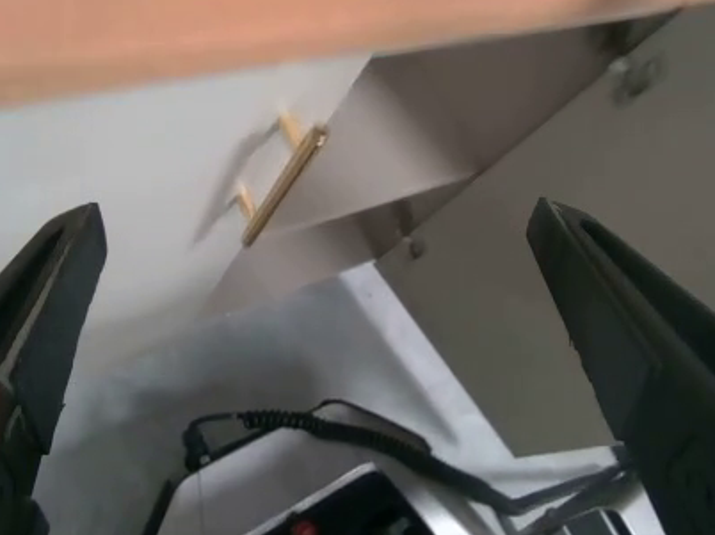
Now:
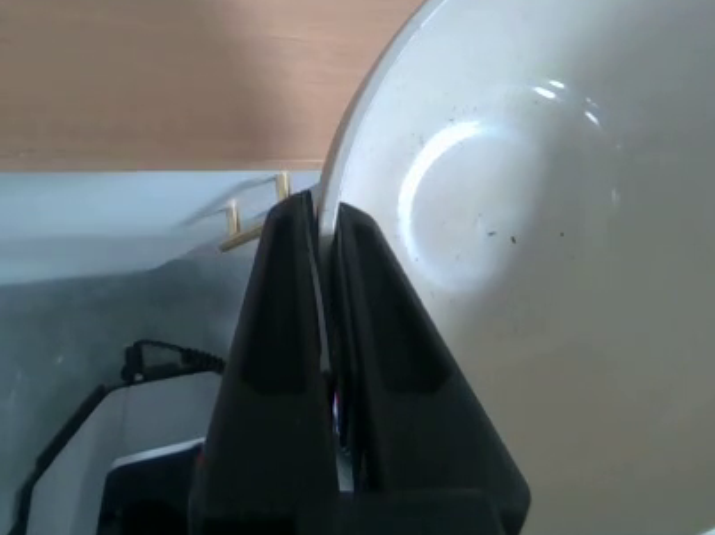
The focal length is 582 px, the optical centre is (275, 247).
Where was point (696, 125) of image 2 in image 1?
out of view
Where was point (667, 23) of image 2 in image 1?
out of view
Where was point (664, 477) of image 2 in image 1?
out of view
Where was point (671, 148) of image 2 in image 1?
out of view
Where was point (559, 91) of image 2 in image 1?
out of view
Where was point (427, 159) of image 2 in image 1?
out of view
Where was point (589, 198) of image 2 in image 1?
out of view
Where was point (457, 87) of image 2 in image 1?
out of view
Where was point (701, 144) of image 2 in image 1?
out of view
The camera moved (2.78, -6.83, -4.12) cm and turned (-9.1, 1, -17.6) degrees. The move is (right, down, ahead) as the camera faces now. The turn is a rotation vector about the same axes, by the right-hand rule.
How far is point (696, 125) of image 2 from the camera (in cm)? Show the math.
Match in image 1: out of view, so can't triangulate
Depth ~ 17.9 cm
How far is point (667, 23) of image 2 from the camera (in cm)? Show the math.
Match in image 1: out of view, so can't triangulate
Depth ~ 16.5 cm
